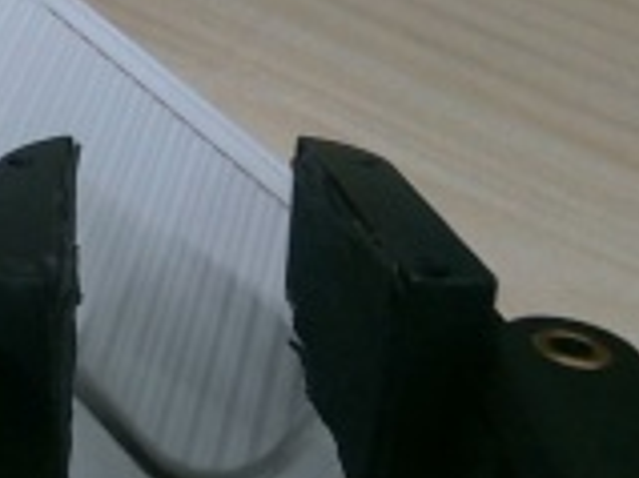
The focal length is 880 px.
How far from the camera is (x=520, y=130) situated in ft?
0.55

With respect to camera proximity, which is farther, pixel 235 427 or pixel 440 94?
pixel 440 94

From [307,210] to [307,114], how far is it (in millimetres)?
70

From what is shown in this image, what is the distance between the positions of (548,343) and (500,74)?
0.342 ft

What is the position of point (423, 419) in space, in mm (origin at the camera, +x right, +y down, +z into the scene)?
(8, 15, 80)

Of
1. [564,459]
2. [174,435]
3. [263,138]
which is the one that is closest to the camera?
[564,459]

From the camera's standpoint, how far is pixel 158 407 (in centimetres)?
11.9

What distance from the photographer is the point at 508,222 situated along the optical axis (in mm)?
156

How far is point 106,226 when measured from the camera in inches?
5.04

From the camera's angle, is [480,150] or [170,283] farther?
[480,150]

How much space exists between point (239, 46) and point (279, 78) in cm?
1.1

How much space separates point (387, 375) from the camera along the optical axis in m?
0.08

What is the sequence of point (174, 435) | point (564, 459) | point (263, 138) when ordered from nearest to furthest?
point (564, 459) < point (174, 435) < point (263, 138)

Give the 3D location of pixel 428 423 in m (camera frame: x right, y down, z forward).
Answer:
(0.009, 0.015, 0.080)

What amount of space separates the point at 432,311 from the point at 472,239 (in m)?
0.08

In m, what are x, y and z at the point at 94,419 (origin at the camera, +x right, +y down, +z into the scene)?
(-0.030, 0.024, 0.116)

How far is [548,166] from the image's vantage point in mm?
163

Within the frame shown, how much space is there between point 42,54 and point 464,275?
0.301 feet

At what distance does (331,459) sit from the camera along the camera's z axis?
12.5 cm

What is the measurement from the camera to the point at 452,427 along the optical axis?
8.1 cm

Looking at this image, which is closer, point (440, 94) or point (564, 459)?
point (564, 459)

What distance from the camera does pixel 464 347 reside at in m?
0.08
